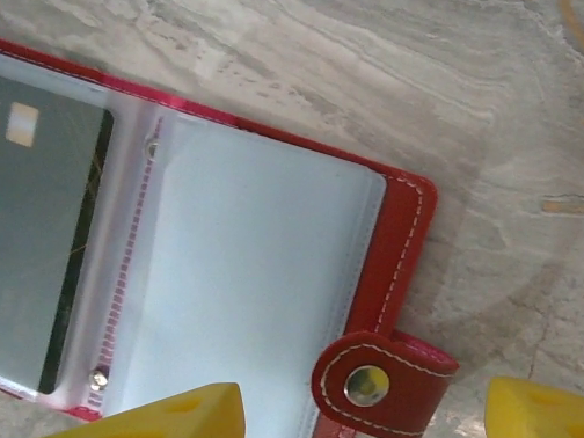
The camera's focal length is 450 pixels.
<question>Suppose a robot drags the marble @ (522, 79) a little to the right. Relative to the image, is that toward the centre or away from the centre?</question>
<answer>away from the centre</answer>
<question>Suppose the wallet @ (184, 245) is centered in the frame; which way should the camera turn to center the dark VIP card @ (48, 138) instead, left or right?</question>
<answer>left</answer>
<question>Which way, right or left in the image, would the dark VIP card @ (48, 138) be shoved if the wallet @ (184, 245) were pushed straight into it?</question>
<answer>left</answer>
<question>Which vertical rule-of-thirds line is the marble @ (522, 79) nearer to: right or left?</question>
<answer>right</answer>
